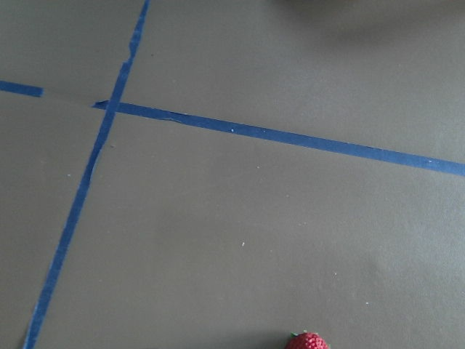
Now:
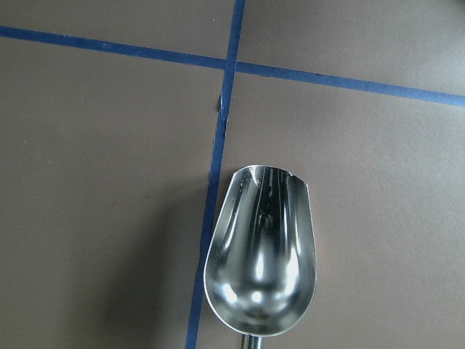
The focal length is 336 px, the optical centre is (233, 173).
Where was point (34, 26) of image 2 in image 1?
[346, 138]
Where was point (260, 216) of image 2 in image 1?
out of view
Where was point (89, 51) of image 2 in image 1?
[413, 168]
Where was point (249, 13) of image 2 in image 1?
out of view
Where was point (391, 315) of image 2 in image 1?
out of view
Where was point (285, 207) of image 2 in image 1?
out of view
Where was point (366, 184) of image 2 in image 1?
out of view
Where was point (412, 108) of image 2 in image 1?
out of view
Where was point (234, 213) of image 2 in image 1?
out of view
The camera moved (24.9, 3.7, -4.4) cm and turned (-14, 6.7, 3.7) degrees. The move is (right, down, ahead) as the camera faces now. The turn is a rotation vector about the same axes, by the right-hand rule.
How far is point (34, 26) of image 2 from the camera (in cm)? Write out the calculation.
Match in image 1: (346, 138)
Lens distortion: small
Corrected for the turn = (346, 138) rotated by (14, -6.7, -3.7) degrees = (304, 47)
Parallax in x = 304 - 34 = 270 px
Pixels from centre = 304 - 233 = 71 px
Depth = (focal length * move right - pixels from centre * move ahead) / parallax = (336 * 24.9 - 71 * (-4.4)) / 270 = (8366.4 - (-312.4)) / 270 = 8678.8 / 270 = 32.1 cm
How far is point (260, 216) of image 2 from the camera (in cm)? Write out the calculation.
Match in image 1: out of view, so can't triangulate
Depth: about 30.8 cm
